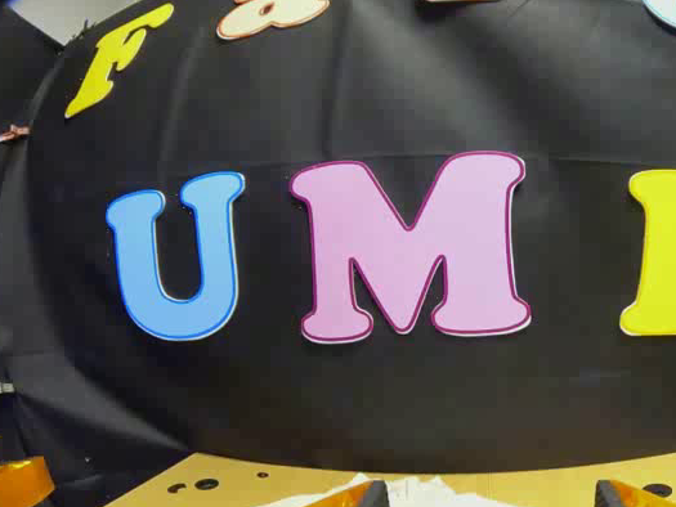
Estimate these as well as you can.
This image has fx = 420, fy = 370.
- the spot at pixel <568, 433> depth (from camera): 56.8 cm
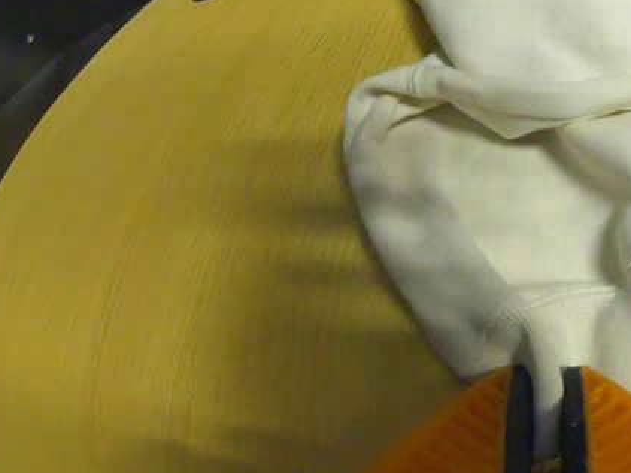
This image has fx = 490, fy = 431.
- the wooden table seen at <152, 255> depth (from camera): 23.5 cm
